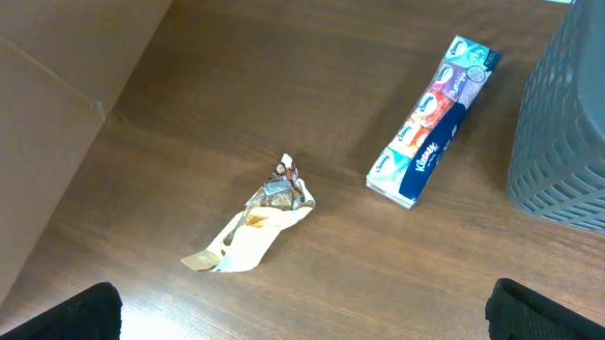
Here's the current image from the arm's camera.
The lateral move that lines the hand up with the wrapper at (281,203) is 5.2 cm left.
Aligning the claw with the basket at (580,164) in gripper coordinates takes 21.0 cm right and 3.3 cm down.
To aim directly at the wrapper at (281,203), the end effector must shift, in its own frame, down.
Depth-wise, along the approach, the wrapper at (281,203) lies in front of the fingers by 32.1 cm.
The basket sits 26.8 cm from the camera.
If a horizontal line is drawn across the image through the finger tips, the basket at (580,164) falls above it.
